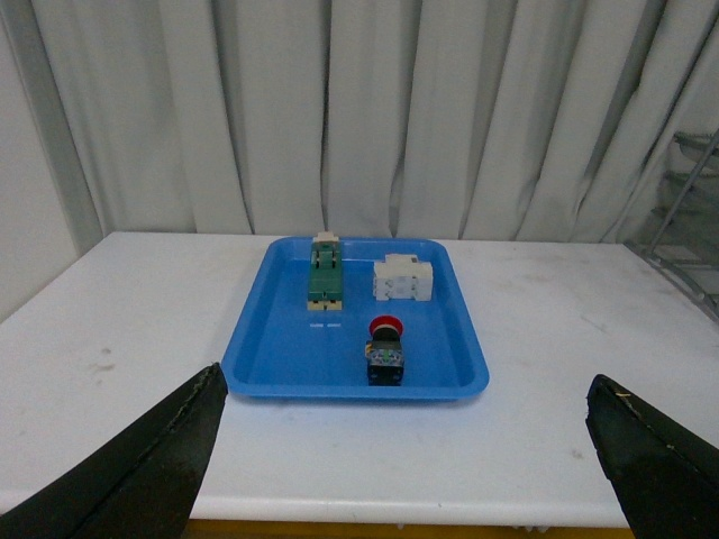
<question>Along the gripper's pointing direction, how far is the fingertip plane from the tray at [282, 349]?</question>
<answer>0.315 meters</answer>
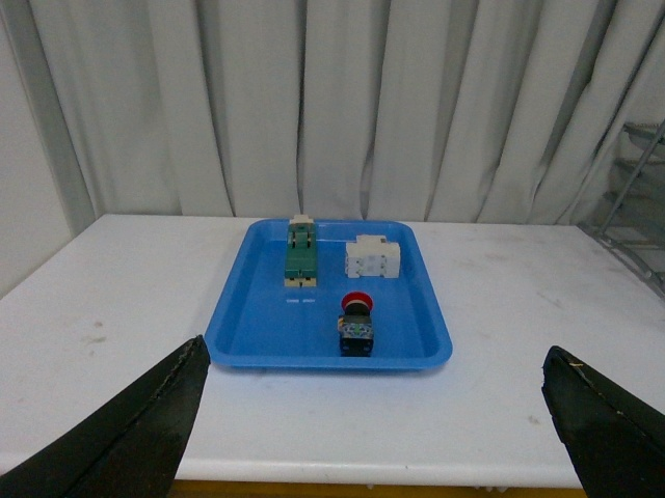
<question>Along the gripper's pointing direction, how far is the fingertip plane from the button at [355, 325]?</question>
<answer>0.273 meters</answer>
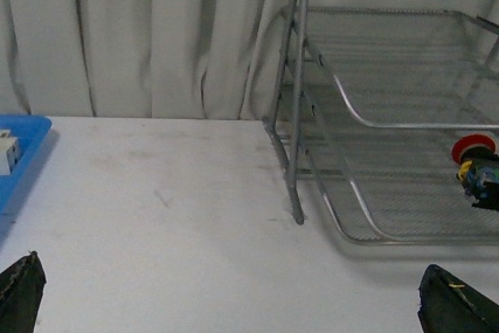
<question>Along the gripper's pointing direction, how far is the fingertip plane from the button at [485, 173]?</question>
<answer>0.261 meters</answer>
